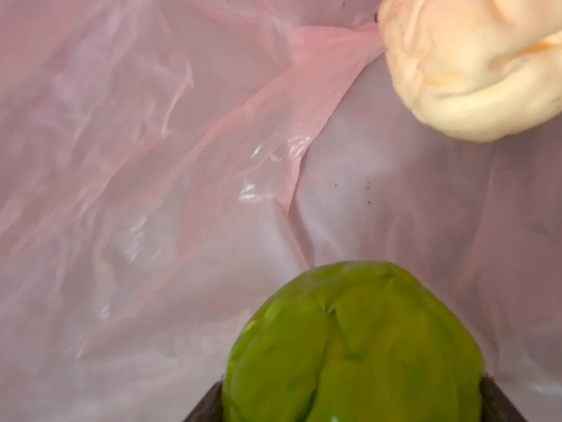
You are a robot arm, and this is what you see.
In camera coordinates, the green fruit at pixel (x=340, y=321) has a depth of 8.1 centimeters.
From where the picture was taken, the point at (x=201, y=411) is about 8.8 centimeters away.
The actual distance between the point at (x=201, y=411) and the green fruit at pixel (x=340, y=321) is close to 3.8 centimeters.
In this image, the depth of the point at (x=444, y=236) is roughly 13.6 centimeters.
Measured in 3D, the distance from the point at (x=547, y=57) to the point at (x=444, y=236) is 7.2 centimeters.
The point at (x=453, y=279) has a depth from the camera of 13.1 centimeters.
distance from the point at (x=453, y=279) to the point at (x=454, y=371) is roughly 6.3 centimeters
